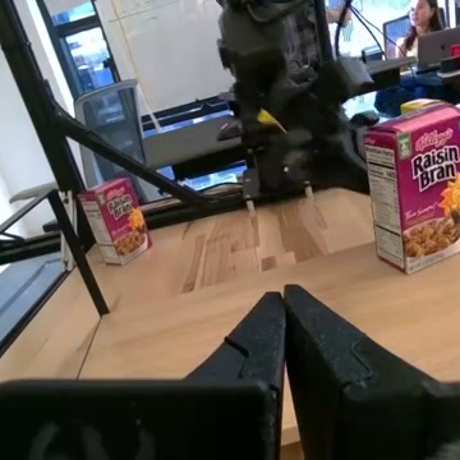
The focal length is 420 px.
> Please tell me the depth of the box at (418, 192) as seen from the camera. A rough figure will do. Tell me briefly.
Estimated at 33 cm.
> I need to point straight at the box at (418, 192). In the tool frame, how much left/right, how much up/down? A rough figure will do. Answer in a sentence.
It's 13 cm right and 3 cm down.
